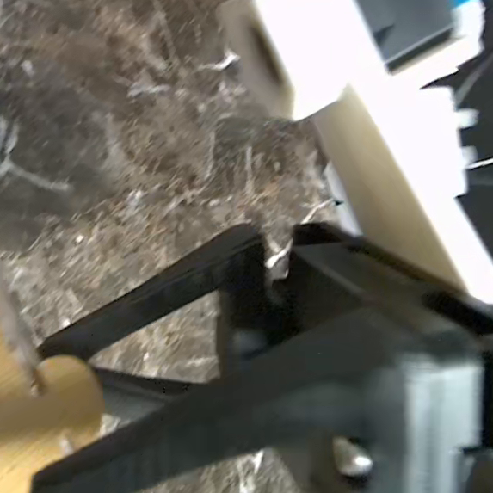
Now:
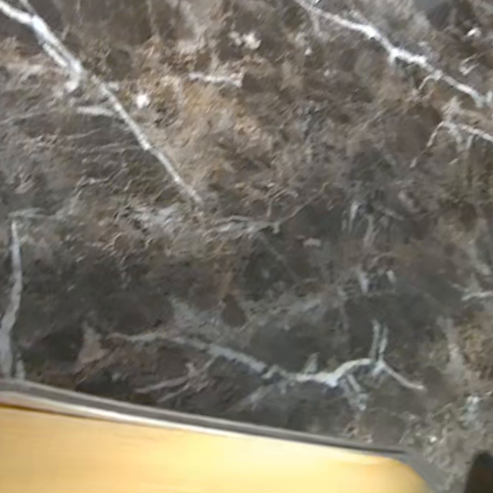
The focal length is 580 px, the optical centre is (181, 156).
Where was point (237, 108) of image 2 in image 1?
out of view
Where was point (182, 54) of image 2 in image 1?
out of view
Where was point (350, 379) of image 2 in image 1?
out of view
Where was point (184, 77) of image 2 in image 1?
out of view
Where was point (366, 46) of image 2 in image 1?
out of view
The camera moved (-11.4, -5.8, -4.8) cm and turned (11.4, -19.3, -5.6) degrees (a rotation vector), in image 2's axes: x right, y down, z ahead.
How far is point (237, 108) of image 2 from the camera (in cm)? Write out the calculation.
Match in image 1: out of view, so can't triangulate
Estimated depth ≈ 36.2 cm
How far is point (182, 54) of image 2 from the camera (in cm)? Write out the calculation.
Match in image 1: out of view, so can't triangulate
Estimated depth ≈ 34.9 cm
